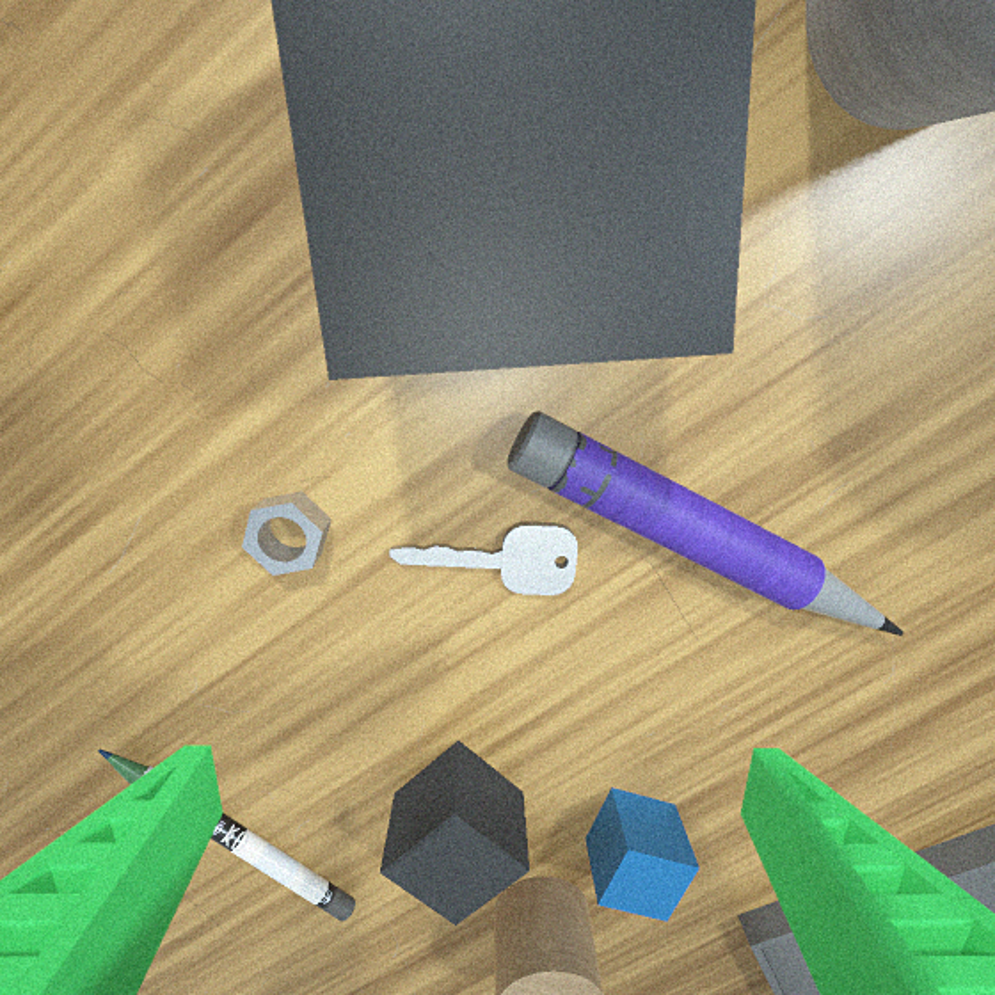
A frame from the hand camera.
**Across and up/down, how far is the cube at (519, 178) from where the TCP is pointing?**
right by 6 mm, up by 92 mm

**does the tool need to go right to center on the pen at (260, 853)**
no

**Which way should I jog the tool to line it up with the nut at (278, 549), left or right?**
left

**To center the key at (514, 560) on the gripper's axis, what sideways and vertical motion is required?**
right by 8 mm, up by 4 mm

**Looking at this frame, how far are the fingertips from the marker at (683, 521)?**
about 83 mm

